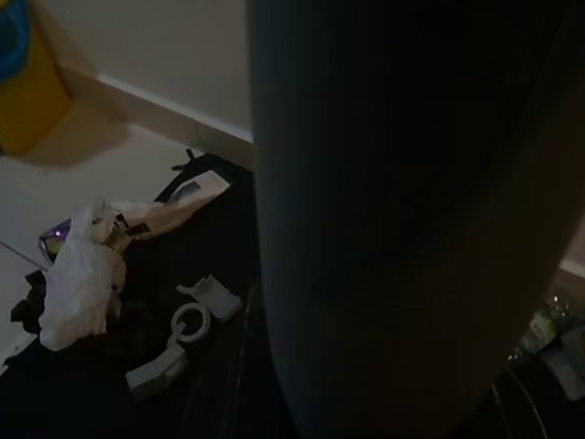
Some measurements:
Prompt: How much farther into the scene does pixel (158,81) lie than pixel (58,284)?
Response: About 15.8 cm.

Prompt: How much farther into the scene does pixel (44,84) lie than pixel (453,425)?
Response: About 76.0 cm.

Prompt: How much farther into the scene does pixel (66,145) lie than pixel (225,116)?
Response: About 12.5 cm.

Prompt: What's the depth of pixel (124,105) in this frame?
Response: About 83.4 cm.

